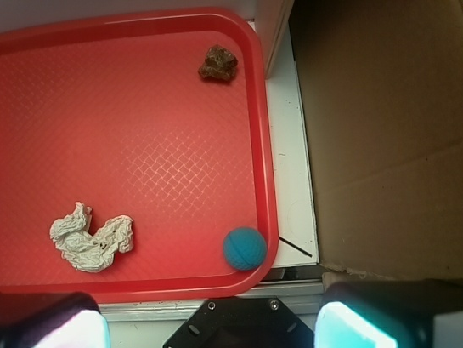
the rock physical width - 37 mm.
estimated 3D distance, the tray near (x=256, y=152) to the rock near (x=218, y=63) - 102 mm.
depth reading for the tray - 291 mm.
